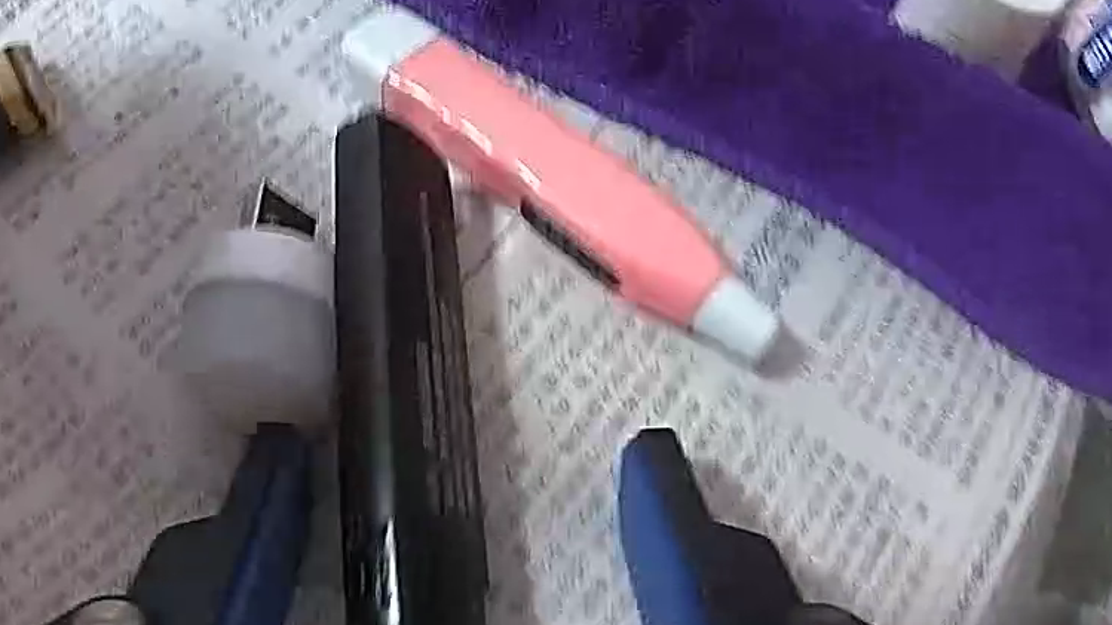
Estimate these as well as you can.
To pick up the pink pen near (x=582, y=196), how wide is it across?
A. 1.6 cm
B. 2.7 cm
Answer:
A
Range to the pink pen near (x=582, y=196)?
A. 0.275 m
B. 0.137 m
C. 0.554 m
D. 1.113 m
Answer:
B
